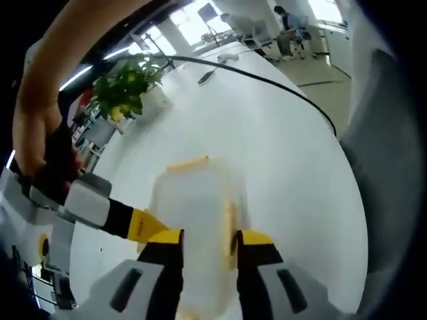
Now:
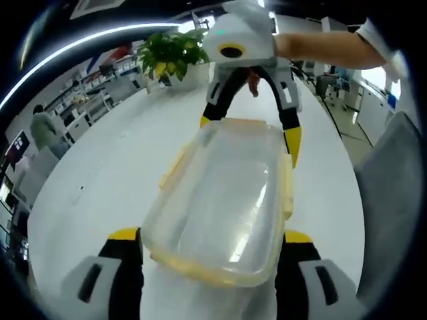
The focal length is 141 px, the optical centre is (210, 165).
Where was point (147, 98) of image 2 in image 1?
[123, 137]
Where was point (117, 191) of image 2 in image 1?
[126, 247]
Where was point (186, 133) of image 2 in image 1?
[159, 174]
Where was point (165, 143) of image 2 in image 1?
[146, 190]
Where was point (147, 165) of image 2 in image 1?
hidden
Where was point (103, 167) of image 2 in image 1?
hidden
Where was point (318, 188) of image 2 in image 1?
[297, 193]
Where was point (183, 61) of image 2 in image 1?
[134, 95]
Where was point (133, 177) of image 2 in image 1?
hidden
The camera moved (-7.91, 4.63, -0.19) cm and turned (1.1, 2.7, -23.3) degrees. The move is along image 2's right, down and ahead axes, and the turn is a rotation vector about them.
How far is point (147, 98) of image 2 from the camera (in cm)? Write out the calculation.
Same point in image 1: (123, 137)
Lens distortion: too large to triangulate
Depth by eye: about 66.2 cm
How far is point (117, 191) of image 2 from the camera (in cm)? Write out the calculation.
Same point in image 1: (126, 247)
Lens distortion: too large to triangulate
Depth by eye: about 22.7 cm
